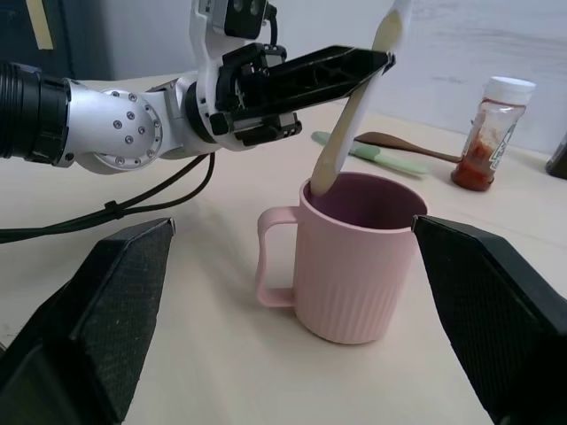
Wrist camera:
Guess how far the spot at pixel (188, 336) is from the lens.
23.3 centimeters.
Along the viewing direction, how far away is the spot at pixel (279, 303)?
25.1 centimeters.
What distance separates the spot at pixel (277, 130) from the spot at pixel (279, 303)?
12.2 centimeters.
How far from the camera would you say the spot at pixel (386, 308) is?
22.4 centimeters.
